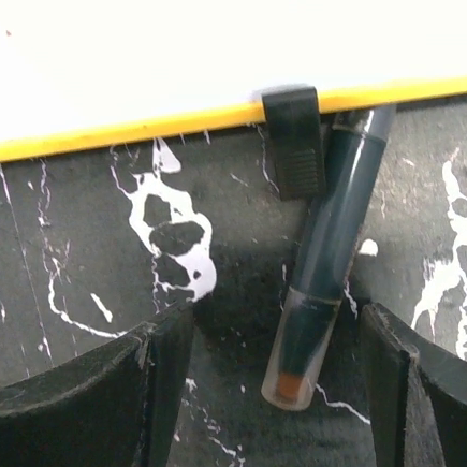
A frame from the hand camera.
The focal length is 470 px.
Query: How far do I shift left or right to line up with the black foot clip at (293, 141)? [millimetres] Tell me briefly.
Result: Around 7 mm to the right.
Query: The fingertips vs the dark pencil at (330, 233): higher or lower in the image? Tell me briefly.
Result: In the image, the fingertips appear lower than the dark pencil at (330, 233).
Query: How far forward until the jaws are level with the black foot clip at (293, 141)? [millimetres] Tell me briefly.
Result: About 16 mm.
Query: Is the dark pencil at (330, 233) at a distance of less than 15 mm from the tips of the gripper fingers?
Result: no
